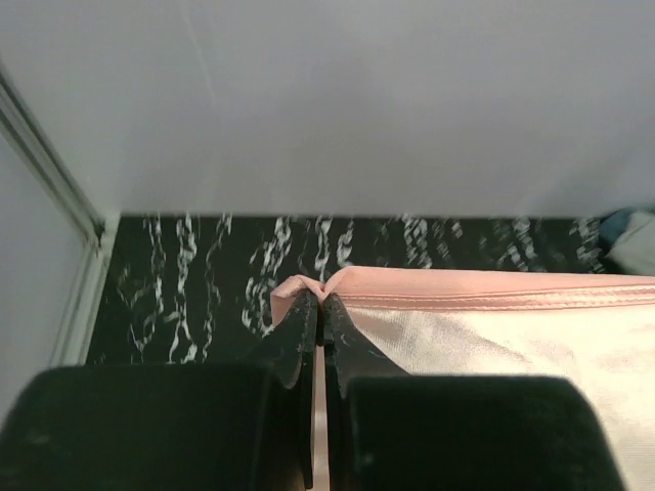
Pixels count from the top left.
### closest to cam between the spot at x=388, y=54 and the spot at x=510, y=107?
The spot at x=388, y=54

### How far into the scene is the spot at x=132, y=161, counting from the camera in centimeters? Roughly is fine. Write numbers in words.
Fifty-six centimetres

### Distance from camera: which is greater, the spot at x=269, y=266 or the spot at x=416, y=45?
The spot at x=269, y=266

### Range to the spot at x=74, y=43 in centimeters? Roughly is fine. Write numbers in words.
Forty-one centimetres

